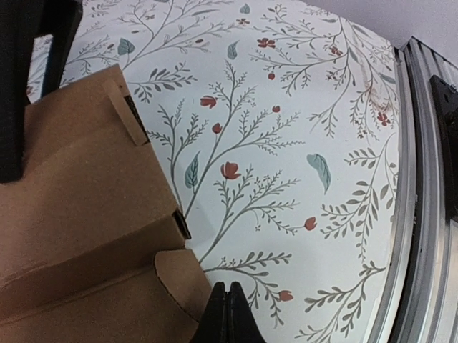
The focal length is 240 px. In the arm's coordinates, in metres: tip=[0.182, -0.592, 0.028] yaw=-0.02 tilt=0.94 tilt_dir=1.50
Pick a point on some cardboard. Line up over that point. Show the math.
Cardboard: pixel (91, 210)
Spot straight below the gripper: (224, 292)
Error right in the picture ≈ -0.051 m
Error up in the picture ≈ 0.025 m
Picture right, in the arm's axes = (cos(yaw), sin(yaw)) = (cos(-0.02), sin(-0.02)) = (1.000, -0.020)
Picture up, in the arm's axes = (-sin(yaw), cos(yaw)) = (0.020, 1.000)
Move = error right × picture right + error up × picture up = -0.051 × (1.000, -0.020) + 0.025 × (0.020, 1.000) = (-0.050, 0.026) m
Target = tip + move = (0.182, -0.592) + (-0.050, 0.026) = (0.132, -0.566) m
Length of the move = √((-0.050)² + 0.026²) = 0.056 m
Already lined up (within 0.02 m)? 0.056 ≥ 0.02, so no
